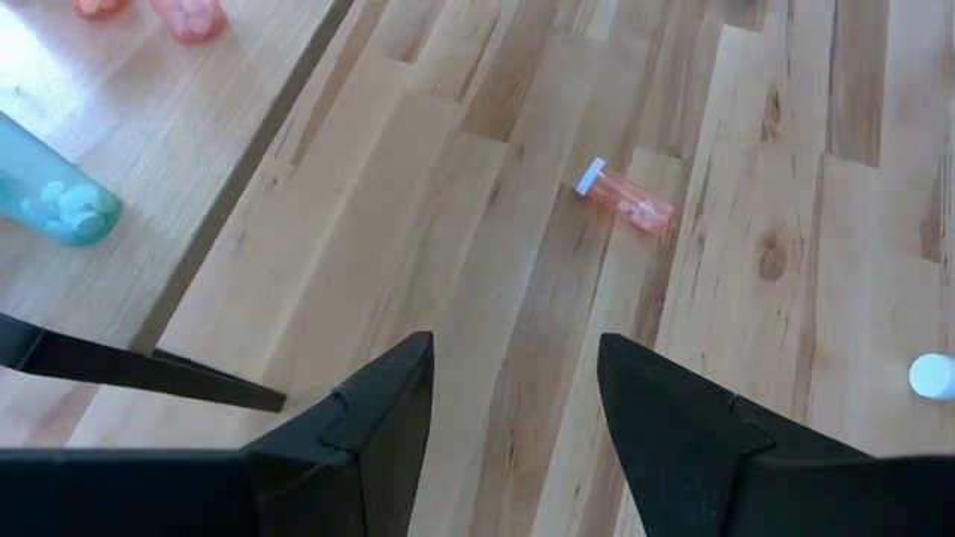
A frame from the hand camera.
[request] if the hand moves 0.1 m straight ahead, does it still fall short of the pink bottle located at x=605, y=185
A: No
B: Yes
[reply] B
[request] What is the projected distance from the fingertips to the blue bottle located at x=54, y=200 along the approach direction?
A: 0.052 m
B: 0.032 m
C: 0.019 m
[reply] A
[request] If the gripper were to line up with the blue bottle located at x=54, y=200, would it shift left or right?
A: right
B: left
[reply] B
[request] How much left-right adjustment before the fingers are lined up with the pink bottle located at x=605, y=185?
A: right by 0.073 m
B: left by 0.073 m
[reply] A
[request] Up-down offset from the TCP line to the blue bottle located at x=54, y=200, per the wrist camera?
A: down by 0.025 m
B: up by 0.025 m
[reply] B
